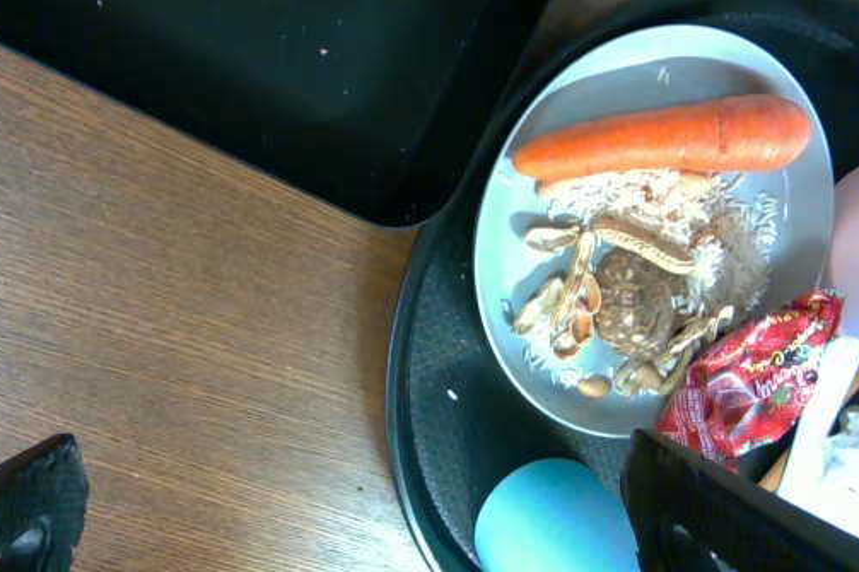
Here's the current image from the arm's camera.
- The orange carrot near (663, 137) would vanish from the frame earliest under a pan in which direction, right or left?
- left
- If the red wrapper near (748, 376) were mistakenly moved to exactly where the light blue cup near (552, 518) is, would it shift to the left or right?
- left
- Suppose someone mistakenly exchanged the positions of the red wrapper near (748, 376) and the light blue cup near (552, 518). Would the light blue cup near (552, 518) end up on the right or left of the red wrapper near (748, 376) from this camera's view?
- right
